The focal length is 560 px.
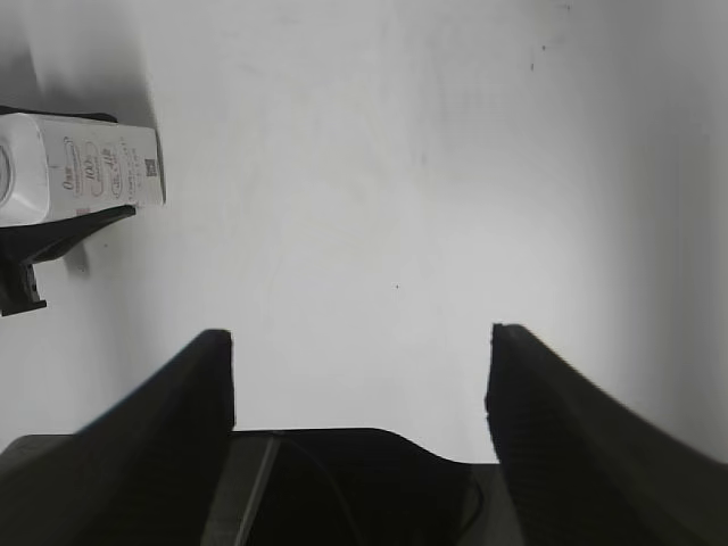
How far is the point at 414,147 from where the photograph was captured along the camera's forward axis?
0.32 metres

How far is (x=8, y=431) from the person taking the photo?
469 millimetres

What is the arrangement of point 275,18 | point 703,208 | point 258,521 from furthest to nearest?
1. point 258,521
2. point 275,18
3. point 703,208

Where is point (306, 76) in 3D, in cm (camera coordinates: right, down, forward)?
(-3.6, -10.5, 33.4)

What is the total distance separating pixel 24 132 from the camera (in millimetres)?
286

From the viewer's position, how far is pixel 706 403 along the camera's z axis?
0.30 m

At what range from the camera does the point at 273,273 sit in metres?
0.37

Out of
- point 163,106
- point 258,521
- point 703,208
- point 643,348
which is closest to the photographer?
point 703,208

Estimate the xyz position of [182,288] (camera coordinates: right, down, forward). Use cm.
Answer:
(-12.8, 2.5, 38.9)

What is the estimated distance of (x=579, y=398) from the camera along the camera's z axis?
8.7 cm

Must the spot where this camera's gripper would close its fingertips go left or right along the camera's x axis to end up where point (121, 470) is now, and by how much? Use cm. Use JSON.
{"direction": "left", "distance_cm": 3.0}

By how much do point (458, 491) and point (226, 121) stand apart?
0.916ft

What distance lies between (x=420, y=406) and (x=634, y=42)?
9.30 inches

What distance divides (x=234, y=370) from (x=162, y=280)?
0.08m

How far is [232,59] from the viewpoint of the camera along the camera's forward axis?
346mm

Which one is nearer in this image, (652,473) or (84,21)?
(652,473)

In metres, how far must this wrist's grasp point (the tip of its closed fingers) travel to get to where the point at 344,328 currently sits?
0.24

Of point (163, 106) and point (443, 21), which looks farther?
point (163, 106)

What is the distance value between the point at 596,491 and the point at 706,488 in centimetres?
1.3

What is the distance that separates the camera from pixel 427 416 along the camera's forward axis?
35.3cm

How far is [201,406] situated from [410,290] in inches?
9.71

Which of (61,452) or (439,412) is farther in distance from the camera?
(439,412)

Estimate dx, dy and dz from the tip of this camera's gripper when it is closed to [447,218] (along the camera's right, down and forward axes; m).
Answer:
(0.048, -0.045, 0.203)

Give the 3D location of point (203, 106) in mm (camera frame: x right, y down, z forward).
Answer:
(-104, -93, 358)

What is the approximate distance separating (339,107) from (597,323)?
19.2cm

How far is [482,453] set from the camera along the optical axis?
346 millimetres

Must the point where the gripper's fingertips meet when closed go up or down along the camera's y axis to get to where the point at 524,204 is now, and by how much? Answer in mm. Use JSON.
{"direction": "up", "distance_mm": 52}
